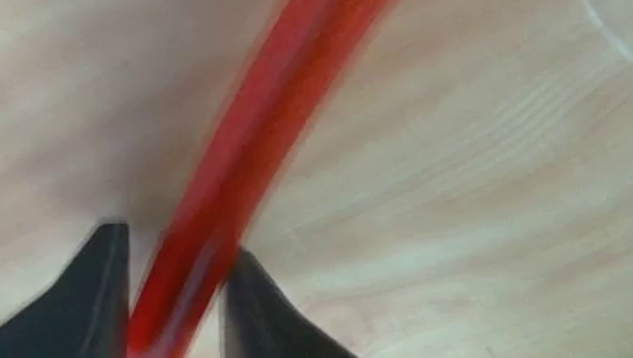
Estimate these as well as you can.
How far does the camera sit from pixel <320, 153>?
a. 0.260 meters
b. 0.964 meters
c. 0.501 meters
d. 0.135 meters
d
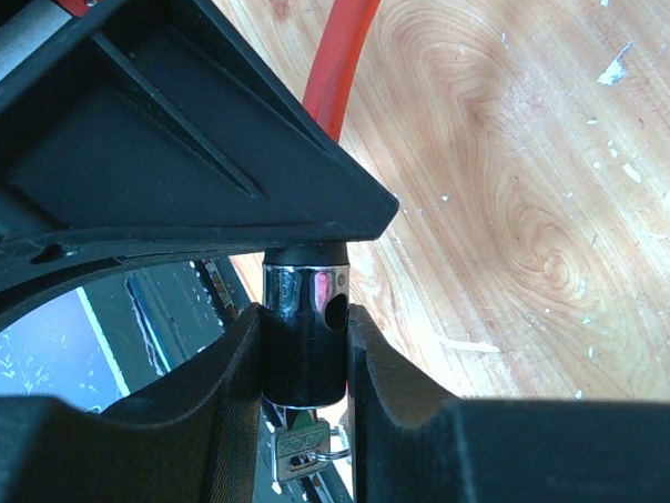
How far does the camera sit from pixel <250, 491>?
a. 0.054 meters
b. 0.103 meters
b
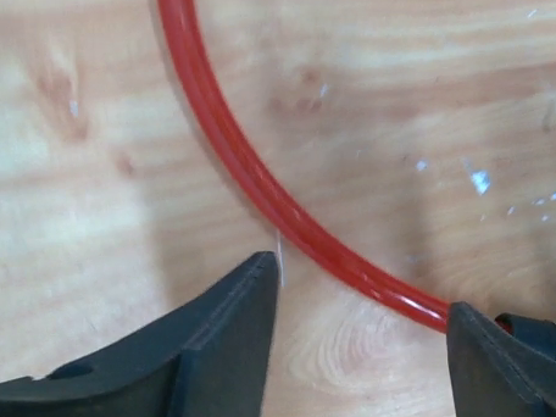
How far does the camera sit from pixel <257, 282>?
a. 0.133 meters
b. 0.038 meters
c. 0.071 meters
a
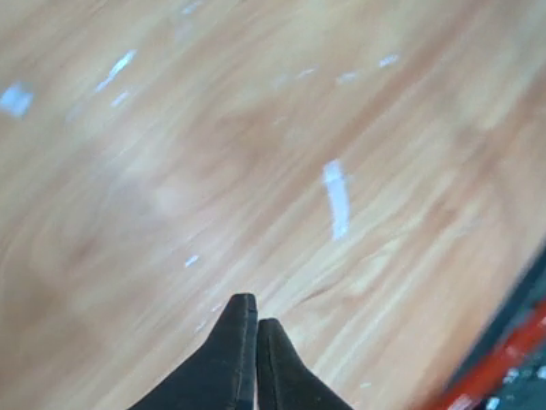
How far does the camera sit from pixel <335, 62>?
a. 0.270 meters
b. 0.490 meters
a
